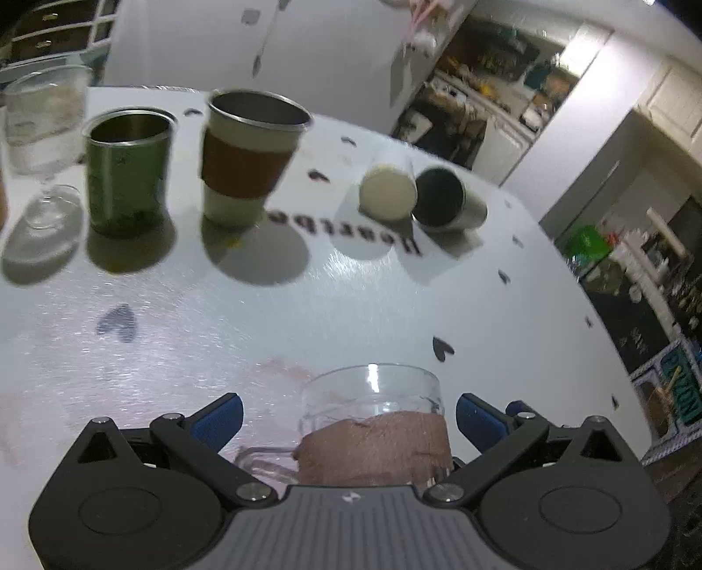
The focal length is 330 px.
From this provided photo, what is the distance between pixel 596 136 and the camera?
1.21 metres

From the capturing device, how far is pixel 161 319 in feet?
0.61

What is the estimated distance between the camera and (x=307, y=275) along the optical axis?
265 millimetres

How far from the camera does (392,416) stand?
129mm

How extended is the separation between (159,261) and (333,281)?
0.14 metres

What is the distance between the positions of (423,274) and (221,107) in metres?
0.25

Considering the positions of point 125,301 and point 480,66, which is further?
point 480,66

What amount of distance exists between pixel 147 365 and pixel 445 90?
3.20 m

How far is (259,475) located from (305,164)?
35.8 cm

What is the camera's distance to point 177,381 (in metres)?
0.17

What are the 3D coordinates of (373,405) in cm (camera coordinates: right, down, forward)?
(0.9, 3.5, 13.3)

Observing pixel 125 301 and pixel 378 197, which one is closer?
pixel 125 301

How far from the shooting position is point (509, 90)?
220.2 centimetres

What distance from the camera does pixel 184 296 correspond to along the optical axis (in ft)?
0.67

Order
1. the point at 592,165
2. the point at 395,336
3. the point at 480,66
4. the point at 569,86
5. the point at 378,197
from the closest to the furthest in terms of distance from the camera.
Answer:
the point at 395,336
the point at 378,197
the point at 592,165
the point at 569,86
the point at 480,66

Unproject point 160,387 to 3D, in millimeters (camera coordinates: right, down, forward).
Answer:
(-109, 39, 163)

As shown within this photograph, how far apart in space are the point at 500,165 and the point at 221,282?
2.27 metres

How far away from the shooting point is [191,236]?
0.24 meters

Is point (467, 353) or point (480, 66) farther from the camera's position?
point (480, 66)

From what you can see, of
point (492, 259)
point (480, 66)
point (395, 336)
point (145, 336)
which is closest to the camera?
point (145, 336)

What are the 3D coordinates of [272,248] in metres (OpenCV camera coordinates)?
(-0.065, -0.060, 0.267)

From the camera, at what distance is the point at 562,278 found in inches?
22.39

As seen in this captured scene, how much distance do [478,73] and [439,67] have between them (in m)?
0.43
